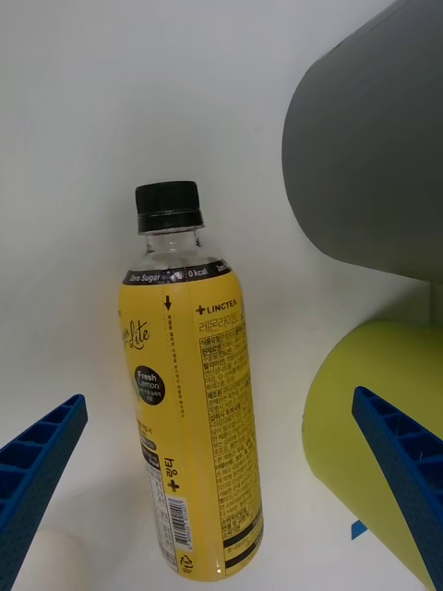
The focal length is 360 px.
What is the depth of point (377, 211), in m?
0.182
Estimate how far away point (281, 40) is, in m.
0.229
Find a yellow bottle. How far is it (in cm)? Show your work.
Location: (193, 416)
Edges: (134, 389), (249, 372)
Size in the image = √((249 − 134)² + (389 − 372)²) = 116 px
Physical size ≈ 5.7 cm
Depth = focal length × physical size / size in the image = 360 × 5.7 / 116 = 17.7 cm
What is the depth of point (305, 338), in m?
0.278
